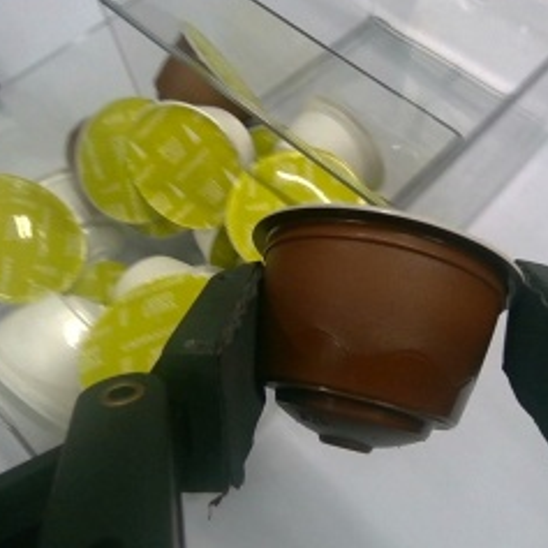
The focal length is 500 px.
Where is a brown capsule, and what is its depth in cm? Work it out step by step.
Location: (375, 329)
Opposite edges: (337, 445), (394, 217)
Size in the image = √((394 - 337)² + (445 - 217)²) = 235 px
True size ≈ 4.0 cm
Distance = focal length × true size / size in the image = 500 × 4.0 / 235 = 8.5 cm
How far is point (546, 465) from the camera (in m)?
0.230
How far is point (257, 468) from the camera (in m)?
0.223
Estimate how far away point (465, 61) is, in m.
0.349
